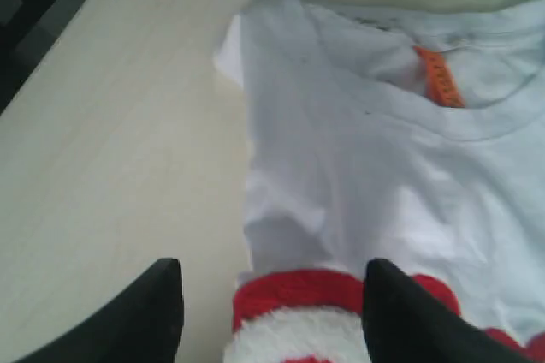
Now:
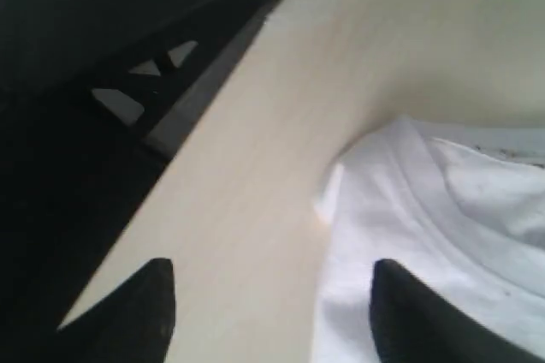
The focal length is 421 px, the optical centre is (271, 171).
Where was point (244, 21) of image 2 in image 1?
out of view
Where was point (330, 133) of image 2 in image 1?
[225, 0]
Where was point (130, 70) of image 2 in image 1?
out of view
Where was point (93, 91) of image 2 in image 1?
out of view
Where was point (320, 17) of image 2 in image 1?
out of view
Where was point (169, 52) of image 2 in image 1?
out of view
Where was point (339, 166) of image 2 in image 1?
[234, 26]
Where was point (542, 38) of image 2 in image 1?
out of view
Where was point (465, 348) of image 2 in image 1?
on the gripper
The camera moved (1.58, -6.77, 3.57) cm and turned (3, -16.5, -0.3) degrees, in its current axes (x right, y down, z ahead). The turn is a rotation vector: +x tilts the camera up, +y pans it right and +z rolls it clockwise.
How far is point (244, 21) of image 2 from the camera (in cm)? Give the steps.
Same point in image 1: out of view, so can't triangulate
Depth ~ 25.5 cm
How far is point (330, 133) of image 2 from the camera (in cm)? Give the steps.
Same point in image 1: (225, 0)
Lens distortion: small
Corrected for the turn = (225, 0) rotated by (-3, 16.5, 0.3) degrees = (348, 24)
Shift in y = 24 - 133 = -109 px
Pixels from centre = 24 - 171 = -147 px
Depth = (focal length * move down - pixels from centre * move ahead) / shift = (421 * (-6.77) - (-147) * 3.57) / (-109) = (-2850.17 - (-524.79)) / (-109) = -2325.38 / (-109) = 21.3 cm
